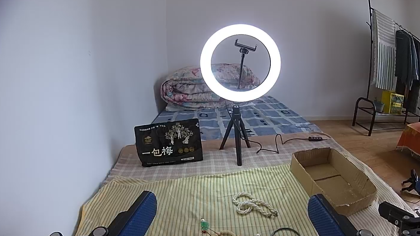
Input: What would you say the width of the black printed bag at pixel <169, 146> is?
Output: I'd say 0.150 m.
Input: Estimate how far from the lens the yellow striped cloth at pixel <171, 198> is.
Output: Depth: 0.471 m.
